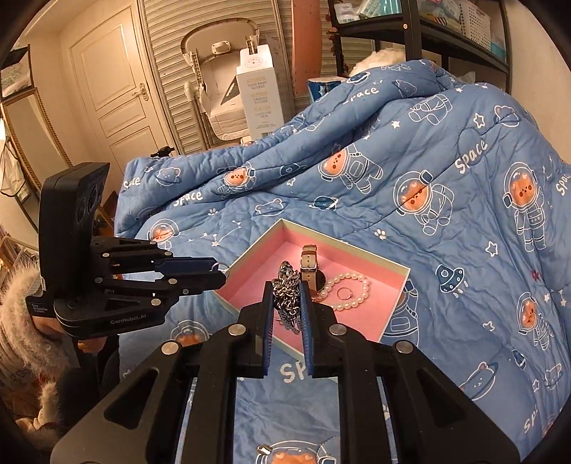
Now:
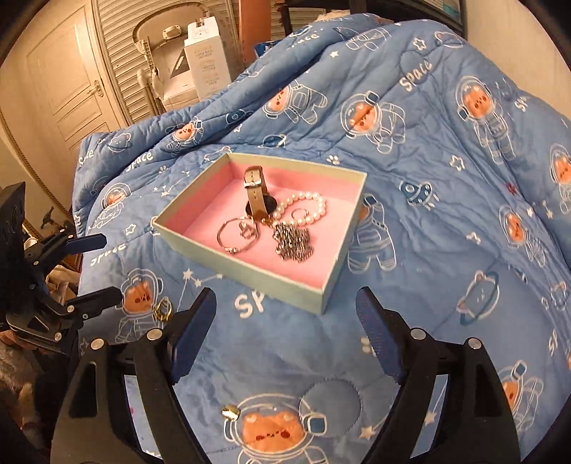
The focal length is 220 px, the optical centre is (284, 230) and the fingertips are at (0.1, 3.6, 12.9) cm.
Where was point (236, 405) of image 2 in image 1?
[269, 445]
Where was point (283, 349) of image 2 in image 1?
[314, 410]
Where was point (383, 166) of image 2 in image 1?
[425, 246]
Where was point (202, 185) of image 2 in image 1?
[257, 250]
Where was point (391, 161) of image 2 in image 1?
[433, 243]
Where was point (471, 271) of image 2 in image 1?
[476, 360]
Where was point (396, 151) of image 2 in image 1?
[440, 233]
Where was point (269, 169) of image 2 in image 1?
[322, 243]
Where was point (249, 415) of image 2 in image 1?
[278, 453]
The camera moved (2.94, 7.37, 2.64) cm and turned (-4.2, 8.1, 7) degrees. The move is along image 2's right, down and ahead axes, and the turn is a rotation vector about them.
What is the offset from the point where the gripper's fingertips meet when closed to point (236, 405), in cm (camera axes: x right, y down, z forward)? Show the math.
Same point in image 1: (269, 445)
Lens distortion: too large to triangulate
Depth ≈ 13.3 cm
Right of the camera ≈ -3.9 cm
Down from the camera ≈ 14.2 cm
From the fingertips = (right, down, depth) - fingertips = (-3.9, 14.2, 13.3) - (0.1, 3.6, 12.9) = (-4.0, 10.6, 0.4) cm
Between the fingers? no
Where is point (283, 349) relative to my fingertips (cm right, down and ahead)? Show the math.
Same point in image 1: (314, 410)
Lens distortion: too large to triangulate
Depth ≈ 16.3 cm
Right of the camera ≈ -0.1 cm
Down from the camera ≈ 9.9 cm
From the fingertips = (right, down, depth) - fingertips = (-0.1, 9.9, 16.3) - (0.1, 3.6, 12.9) = (-0.2, 6.3, 3.4) cm
Between the fingers? no
